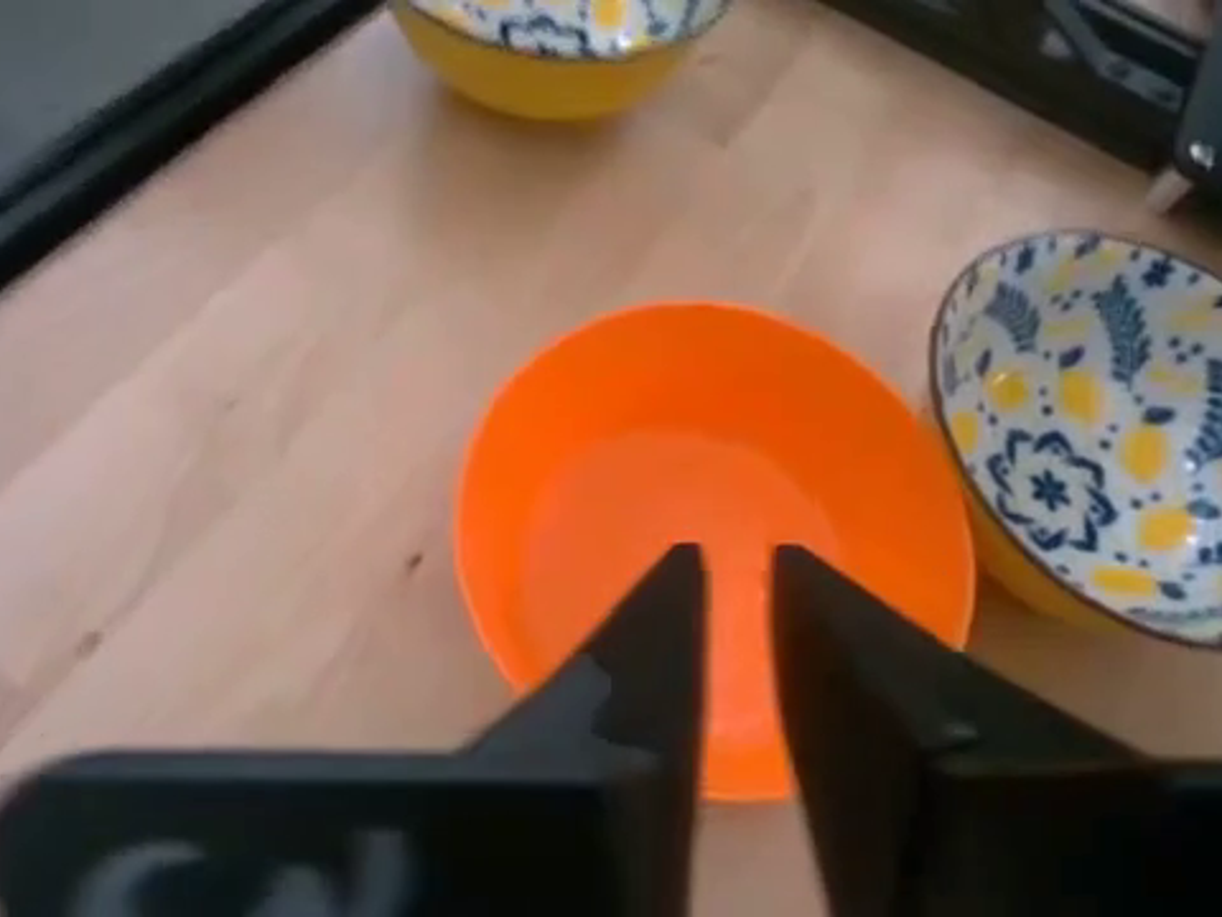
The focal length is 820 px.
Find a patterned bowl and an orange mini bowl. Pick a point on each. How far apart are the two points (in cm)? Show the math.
Patterned bowl: pixel (1157, 449), depth ≈ 25.8 cm
Orange mini bowl: pixel (693, 429), depth ≈ 23.8 cm
Offset in the image plane ≈ 14.8 cm
Depth offset = 25.8 - 23.8 = 2.0 cm
Distance = sqrt(offset in the image plane^2 + depth offset^2) = sqrt(14.8^2 + 2.0^2) = 14.9 cm
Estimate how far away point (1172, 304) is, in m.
0.245
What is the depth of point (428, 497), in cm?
22.7
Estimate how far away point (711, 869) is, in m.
0.198
